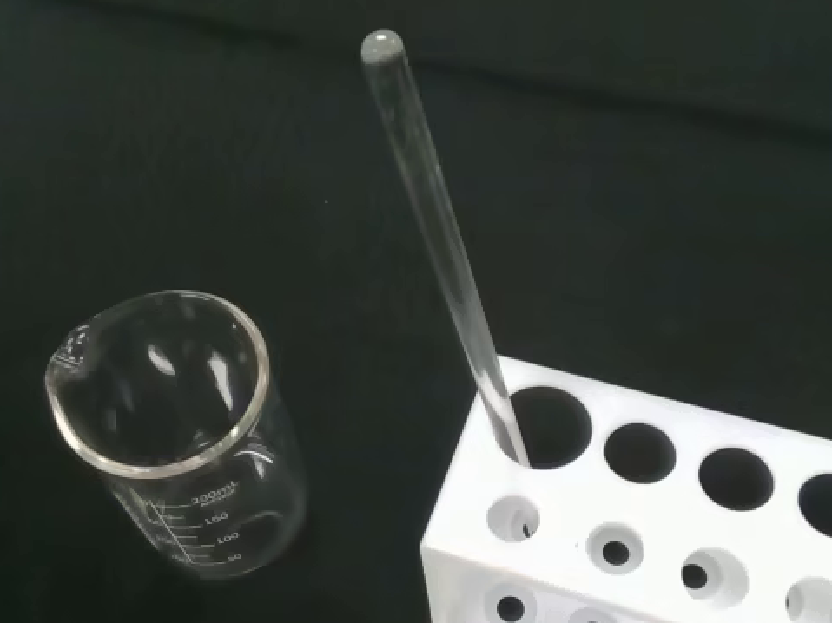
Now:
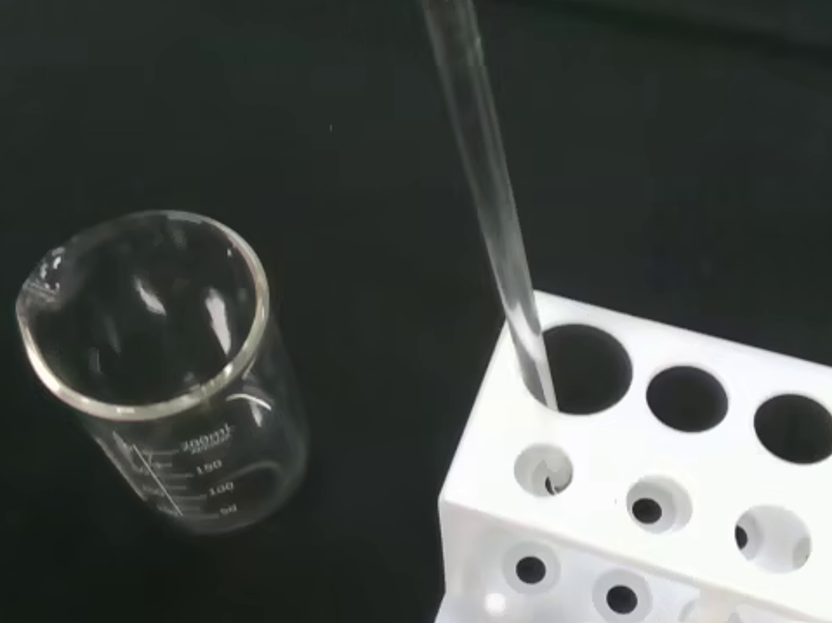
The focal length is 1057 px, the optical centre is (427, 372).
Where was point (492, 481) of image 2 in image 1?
[467, 529]
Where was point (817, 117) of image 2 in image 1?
[772, 188]
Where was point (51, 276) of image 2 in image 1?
[76, 350]
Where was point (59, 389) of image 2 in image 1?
[81, 449]
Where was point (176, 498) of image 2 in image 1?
[187, 548]
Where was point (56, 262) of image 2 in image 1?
[80, 338]
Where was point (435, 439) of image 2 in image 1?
[422, 489]
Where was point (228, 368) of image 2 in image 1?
[234, 431]
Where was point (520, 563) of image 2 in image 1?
[500, 602]
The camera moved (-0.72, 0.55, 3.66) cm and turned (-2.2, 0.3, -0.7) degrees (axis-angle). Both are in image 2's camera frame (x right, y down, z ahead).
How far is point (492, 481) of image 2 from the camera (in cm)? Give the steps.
Same point in image 1: (467, 529)
Lens distortion: small
With the camera's turn undone = (467, 529) rotated by (2.2, -0.3, 0.7) degrees = (460, 488)
Parallax in x = 460 - 492 = -32 px
Pixels from centre = 460 - 427 = 33 px
Depth = (focal length * move right - pixels from centre * move ahead) / parallax = (1057 * (-0.72) - 33 * 3.66) / (-32) = (-761.04 - 120.78) / (-32) = -881.82 / (-32) = 27.6 cm
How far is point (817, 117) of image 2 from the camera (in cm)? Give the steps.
Same point in image 1: (772, 188)
Lens distortion: small
With the camera's turn undone = (772, 188) rotated by (2.2, -0.3, 0.7) degrees = (771, 150)
Parallax in x = 771 - 817 = -46 px
Pixels from centre = 771 - 427 = 344 px
Depth = (focal length * move right - pixels from centre * move ahead) / parallax = (1057 * (-0.72) - 344 * 3.66) / (-46) = (-761.04 - 1259.04) / (-46) = -2020.08 / (-46) = 43.9 cm
